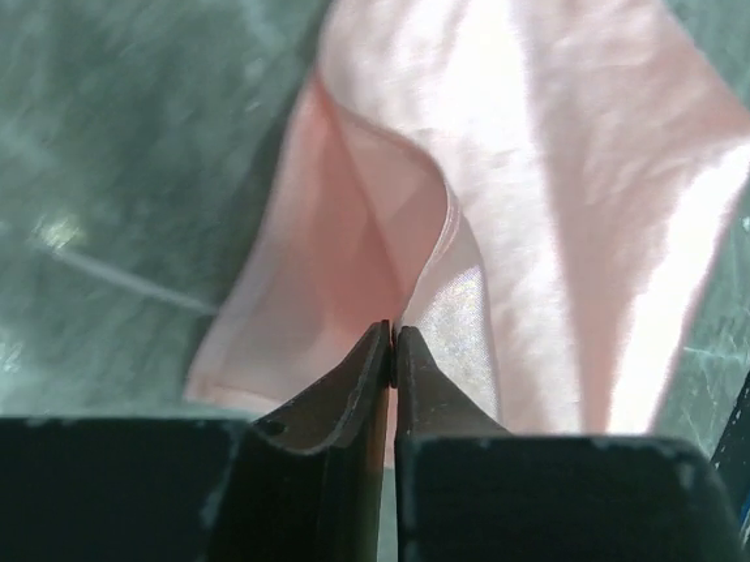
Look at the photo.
The image puts the satin napkin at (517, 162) at a depth of 0.223 meters.
In the left-right direction, the satin napkin is displaced from the claw by 0.049 meters right.
